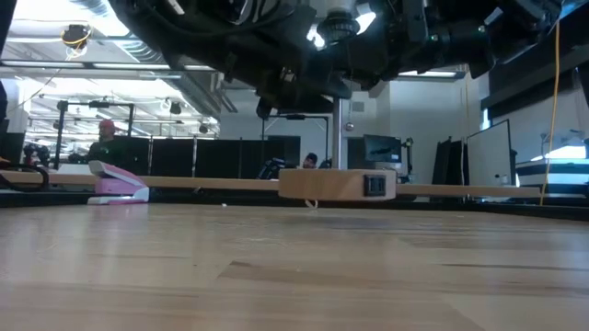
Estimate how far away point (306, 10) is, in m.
0.284
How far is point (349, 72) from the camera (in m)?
0.400
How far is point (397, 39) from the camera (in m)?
0.333
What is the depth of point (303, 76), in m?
0.326
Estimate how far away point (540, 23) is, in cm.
34.6
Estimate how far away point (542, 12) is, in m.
0.342
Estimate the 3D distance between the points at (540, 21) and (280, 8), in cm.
30.1
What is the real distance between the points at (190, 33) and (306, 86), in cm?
13.9
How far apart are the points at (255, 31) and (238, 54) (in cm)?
3.9
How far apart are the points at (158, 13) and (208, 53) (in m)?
0.067
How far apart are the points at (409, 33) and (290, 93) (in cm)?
16.1
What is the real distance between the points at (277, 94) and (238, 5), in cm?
11.1
